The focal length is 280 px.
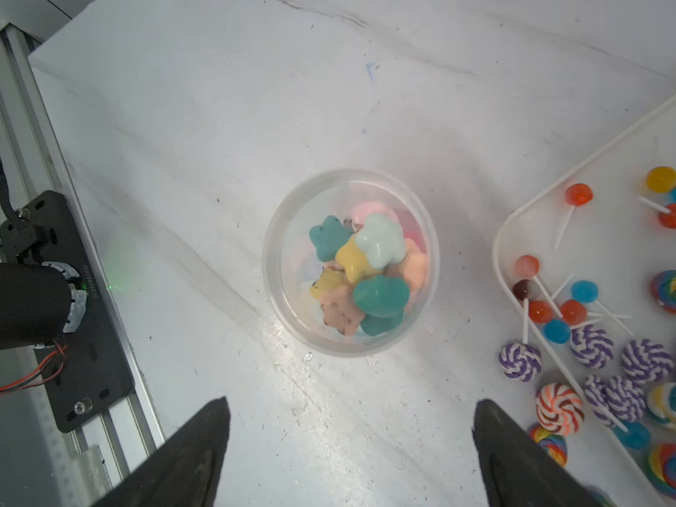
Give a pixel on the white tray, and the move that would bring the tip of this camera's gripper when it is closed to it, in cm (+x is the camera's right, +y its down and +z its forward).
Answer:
(502,246), offset (11.2, -5.5, 10.1)

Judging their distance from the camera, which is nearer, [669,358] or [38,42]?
[669,358]

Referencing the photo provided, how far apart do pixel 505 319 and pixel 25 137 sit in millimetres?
480

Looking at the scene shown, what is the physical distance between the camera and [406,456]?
197mm

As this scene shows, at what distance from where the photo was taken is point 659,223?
0.576 ft

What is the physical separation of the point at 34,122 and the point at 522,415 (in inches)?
20.08

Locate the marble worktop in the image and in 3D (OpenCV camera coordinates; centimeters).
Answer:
(220,132), at (-10.6, -10.2, 26.1)

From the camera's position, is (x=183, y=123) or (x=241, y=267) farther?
(x=183, y=123)

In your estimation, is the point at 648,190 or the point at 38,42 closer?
the point at 648,190

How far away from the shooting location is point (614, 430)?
0.543 feet

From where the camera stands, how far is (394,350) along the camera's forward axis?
8.15 inches

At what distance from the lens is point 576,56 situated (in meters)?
0.202

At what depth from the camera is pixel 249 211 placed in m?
0.246

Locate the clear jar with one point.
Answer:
(277, 307)

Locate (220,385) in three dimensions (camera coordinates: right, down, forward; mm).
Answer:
(-94, 99, 233)

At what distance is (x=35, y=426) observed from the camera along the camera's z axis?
262 mm

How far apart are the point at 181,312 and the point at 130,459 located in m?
0.119

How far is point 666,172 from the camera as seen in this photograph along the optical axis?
0.560 feet

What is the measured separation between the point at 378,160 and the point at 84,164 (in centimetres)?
28.9

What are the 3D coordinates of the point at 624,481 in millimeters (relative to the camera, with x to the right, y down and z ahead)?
(178, 132, 169)
